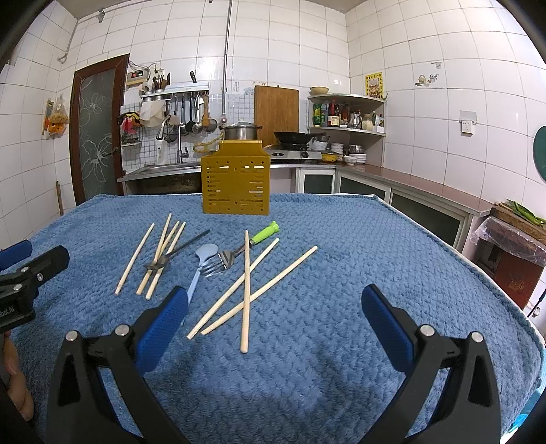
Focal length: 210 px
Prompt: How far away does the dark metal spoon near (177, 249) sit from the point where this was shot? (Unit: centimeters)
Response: Somewhere near 29.9 cm.

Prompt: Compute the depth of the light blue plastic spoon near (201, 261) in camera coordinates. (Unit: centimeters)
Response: 27.7 cm, roughly.

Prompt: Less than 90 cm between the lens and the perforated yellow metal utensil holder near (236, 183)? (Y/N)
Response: Y

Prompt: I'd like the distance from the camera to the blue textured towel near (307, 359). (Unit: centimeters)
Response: Close to 15.2 cm.

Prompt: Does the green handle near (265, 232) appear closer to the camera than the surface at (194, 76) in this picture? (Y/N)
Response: Y

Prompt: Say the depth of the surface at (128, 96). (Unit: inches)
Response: Close to 49.3 in.

